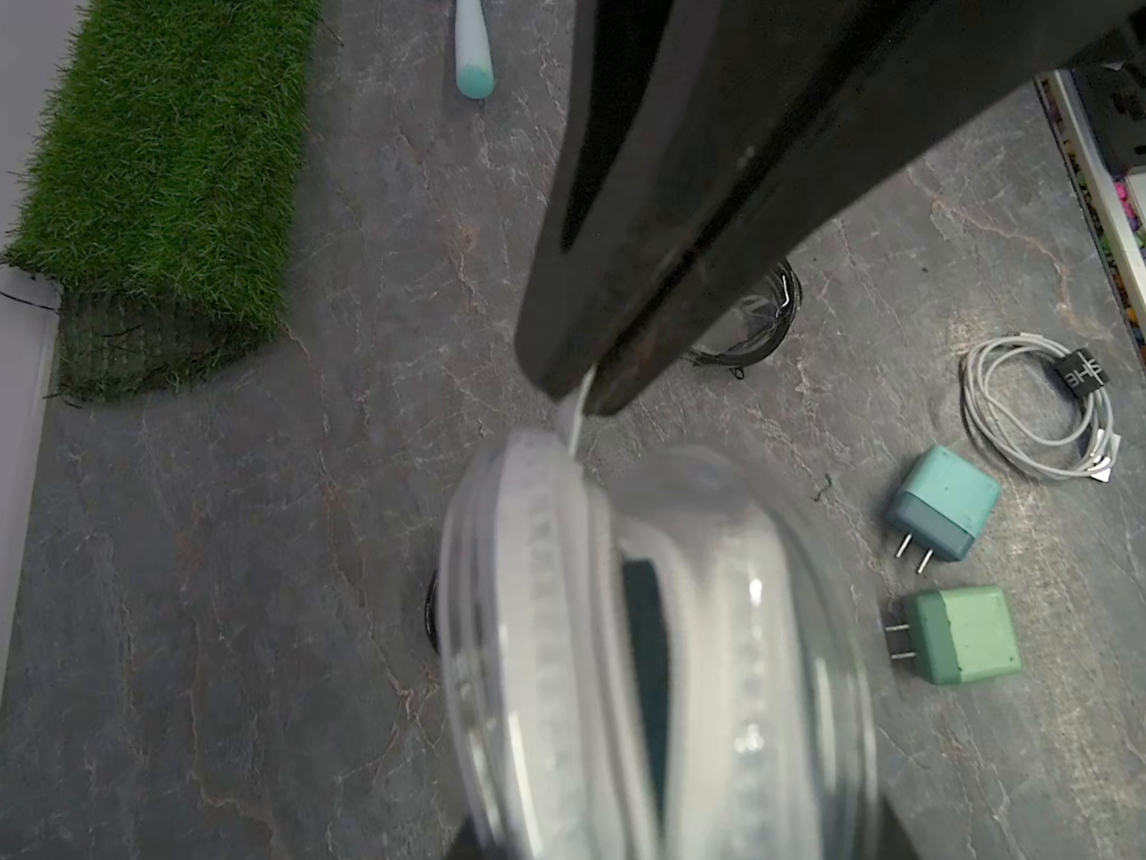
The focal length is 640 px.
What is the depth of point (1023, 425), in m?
0.344
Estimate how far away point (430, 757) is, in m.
0.351
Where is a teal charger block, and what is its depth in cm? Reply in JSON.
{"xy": [942, 504], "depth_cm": 33.4}
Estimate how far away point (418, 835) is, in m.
0.068
